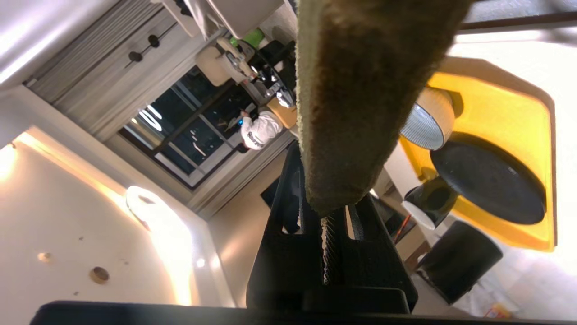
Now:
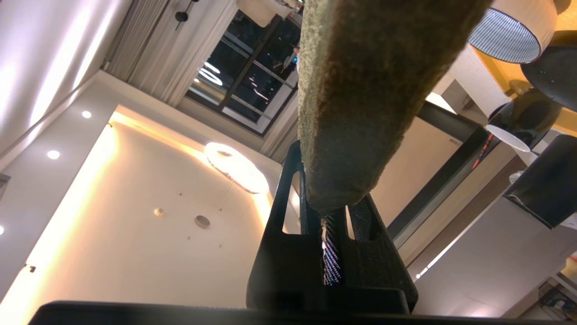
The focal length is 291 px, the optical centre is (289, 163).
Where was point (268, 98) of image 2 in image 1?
[206, 154]
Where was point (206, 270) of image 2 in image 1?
out of view
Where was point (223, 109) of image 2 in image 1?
[157, 155]
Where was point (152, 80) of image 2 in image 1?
[82, 109]
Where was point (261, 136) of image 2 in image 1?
[191, 189]
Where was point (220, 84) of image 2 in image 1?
[159, 129]
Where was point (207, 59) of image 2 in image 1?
[151, 103]
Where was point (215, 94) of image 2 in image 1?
[151, 138]
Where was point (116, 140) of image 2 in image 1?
[17, 164]
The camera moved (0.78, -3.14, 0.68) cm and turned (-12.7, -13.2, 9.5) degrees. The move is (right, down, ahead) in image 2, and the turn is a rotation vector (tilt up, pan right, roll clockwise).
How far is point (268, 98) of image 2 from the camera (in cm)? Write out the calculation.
Same point in image 1: (206, 154)
Lens distortion: small
Corrected for the turn = (206, 154) rotated by (12.7, 13.2, -9.5) degrees = (268, 98)
Disparity in x = 268 − 268 = 0 px, too small to triangulate
Estimated depth ≈ 500.5 cm
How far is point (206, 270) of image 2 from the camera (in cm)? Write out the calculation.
Same point in image 1: out of view, so can't triangulate
Estimated depth ≈ 276.7 cm
